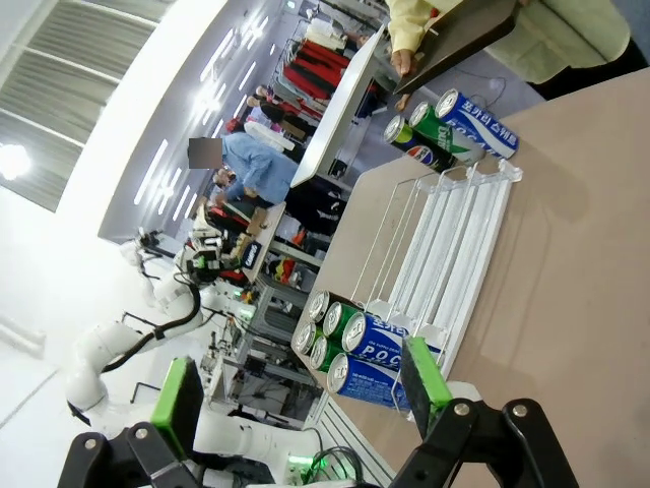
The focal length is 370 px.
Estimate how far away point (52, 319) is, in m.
3.45
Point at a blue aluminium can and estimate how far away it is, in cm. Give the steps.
Pixel: (371, 340)
Edge pixels: (367, 360), (381, 320)
Size in pixels = √((381 − 367)² + (360 − 320)²) = 42 px
Real size ≈ 5.2 cm
Distance = focal length × real size / size in pixels = 370 × 5.2 / 42 = 45.8 cm
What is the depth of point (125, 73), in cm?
335.1
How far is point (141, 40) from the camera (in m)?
3.30
